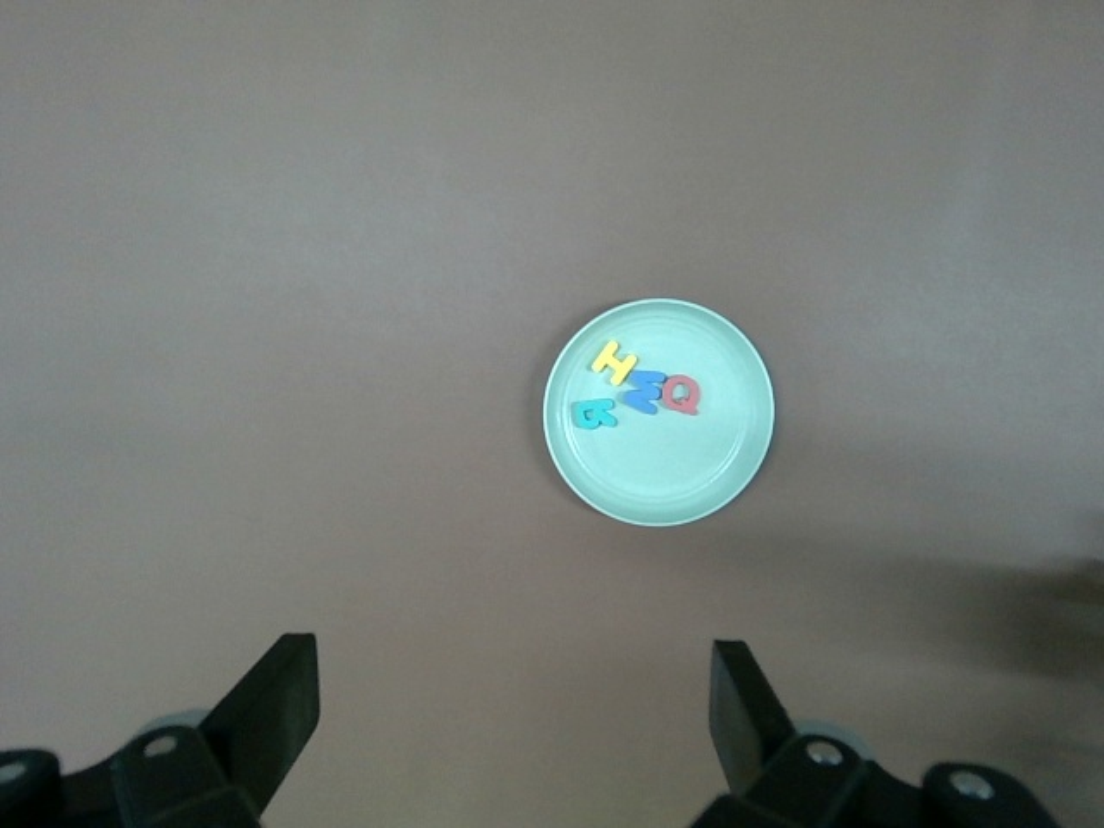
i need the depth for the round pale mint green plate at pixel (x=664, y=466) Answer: 60.6 cm
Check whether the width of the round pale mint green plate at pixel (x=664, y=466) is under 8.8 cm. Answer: no
